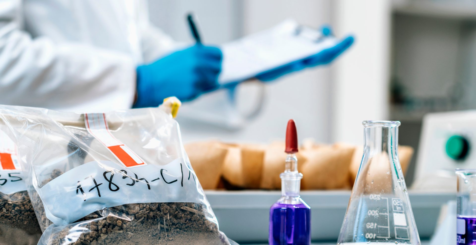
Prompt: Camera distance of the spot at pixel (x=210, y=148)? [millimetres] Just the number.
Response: 816

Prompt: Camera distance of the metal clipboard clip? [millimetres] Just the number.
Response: 1132

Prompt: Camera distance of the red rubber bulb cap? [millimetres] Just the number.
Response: 670

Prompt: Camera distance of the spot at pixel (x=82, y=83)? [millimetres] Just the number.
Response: 1097

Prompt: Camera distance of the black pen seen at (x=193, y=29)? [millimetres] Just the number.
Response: 1045

